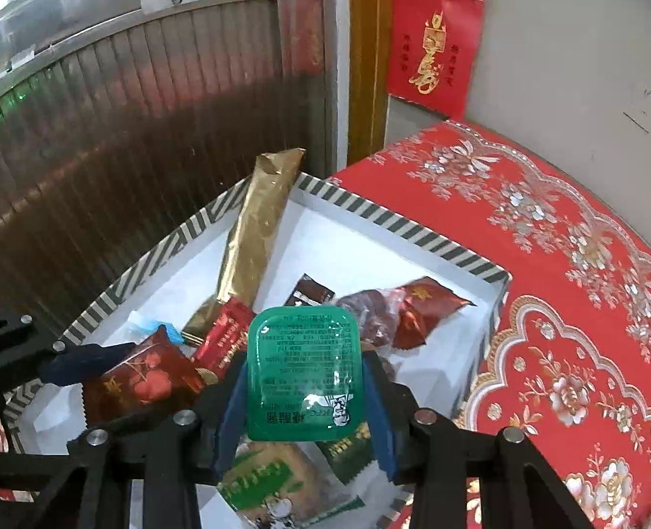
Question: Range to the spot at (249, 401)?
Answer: About 10.6 centimeters.

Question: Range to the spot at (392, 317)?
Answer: About 16.2 centimeters.

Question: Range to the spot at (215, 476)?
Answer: About 6.2 centimeters.

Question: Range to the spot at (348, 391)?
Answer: About 10.8 centimeters.

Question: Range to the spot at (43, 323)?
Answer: About 32.2 centimeters.

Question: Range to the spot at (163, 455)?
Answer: About 5.7 centimeters.

